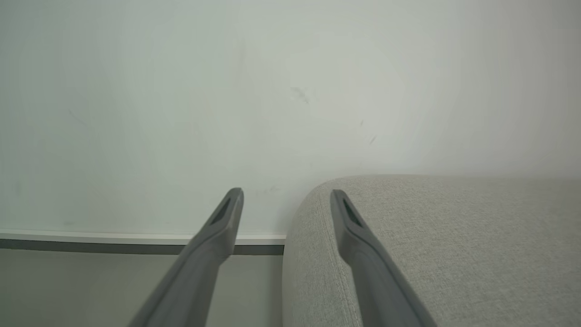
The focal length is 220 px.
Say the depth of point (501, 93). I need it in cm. 42.3 centimetres.
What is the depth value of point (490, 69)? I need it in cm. 40.0 centimetres.
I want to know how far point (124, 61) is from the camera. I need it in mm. 371 millimetres.
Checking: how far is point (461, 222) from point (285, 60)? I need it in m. 0.354 metres.
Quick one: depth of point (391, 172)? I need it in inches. 20.6 inches.
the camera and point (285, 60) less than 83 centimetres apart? Yes.
